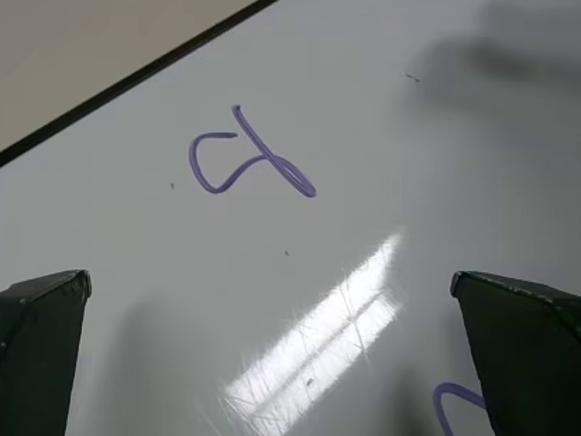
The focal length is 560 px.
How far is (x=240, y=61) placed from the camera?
175 mm

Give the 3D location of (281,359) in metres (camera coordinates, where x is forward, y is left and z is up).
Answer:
(0.123, 0.002, -0.031)

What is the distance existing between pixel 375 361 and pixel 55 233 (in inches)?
3.23

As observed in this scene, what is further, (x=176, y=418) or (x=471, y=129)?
(x=471, y=129)

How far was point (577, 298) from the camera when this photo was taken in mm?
81

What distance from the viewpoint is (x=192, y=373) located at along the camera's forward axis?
0.390 feet

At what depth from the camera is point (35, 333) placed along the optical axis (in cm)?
7.3

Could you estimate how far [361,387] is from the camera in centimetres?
12.1

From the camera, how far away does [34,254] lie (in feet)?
0.418

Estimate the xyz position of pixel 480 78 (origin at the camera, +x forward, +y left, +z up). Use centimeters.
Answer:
(17.9, -5.8, 4.3)

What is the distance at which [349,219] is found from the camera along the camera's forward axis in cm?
14.7

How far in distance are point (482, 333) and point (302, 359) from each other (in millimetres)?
41

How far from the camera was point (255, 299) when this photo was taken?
0.430 ft

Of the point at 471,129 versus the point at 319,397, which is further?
the point at 471,129

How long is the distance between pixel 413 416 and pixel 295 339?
30 mm

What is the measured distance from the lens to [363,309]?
13.2cm

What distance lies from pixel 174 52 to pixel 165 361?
0.328 ft

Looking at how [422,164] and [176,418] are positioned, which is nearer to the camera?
[176,418]

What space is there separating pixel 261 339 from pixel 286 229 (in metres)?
0.031

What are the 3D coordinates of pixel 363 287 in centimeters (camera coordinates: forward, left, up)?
(13.5, -1.7, -1.7)

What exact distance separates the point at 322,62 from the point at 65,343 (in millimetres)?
123
